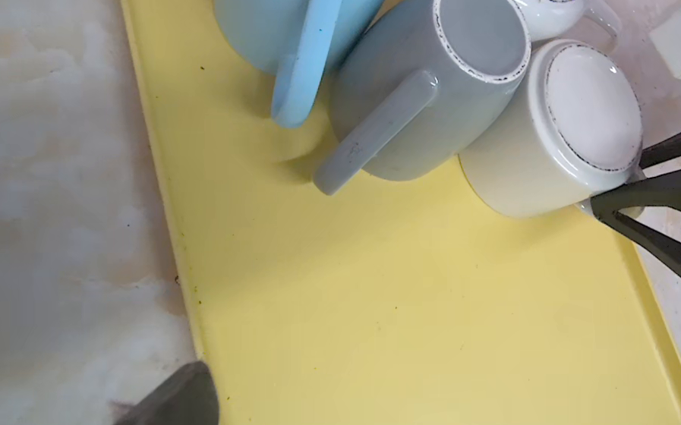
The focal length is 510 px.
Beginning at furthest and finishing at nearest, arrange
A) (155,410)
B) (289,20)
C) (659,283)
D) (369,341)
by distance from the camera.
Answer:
(659,283)
(369,341)
(289,20)
(155,410)

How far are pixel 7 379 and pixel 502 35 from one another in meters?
0.231

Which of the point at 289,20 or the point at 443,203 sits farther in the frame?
the point at 443,203

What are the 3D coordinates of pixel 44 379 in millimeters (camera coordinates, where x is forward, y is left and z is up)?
(241, 108, -55)

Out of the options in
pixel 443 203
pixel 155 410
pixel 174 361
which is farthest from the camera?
pixel 443 203

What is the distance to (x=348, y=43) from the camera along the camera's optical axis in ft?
0.819

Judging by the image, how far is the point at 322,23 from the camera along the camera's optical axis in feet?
0.695

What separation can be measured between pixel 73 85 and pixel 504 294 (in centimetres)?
24.5

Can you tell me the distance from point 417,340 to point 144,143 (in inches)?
6.42

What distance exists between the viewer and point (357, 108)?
248 mm

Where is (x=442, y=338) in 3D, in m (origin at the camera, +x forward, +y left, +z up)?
(0.288, -0.058, -0.062)

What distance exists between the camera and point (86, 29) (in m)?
0.264

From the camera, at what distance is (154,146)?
0.256 metres

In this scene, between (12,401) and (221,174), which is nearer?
(12,401)

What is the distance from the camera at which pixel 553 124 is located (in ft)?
0.788

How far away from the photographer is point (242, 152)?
10.75 inches

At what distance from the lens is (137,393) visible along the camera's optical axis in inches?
9.79

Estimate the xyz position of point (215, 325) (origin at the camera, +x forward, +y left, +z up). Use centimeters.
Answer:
(25.8, 5.1, -4.4)

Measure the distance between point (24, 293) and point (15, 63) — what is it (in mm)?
93

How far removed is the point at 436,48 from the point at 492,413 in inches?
7.55

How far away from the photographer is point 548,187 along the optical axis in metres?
0.258

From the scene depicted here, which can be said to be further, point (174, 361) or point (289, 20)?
point (174, 361)

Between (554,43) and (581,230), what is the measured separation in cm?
13.1
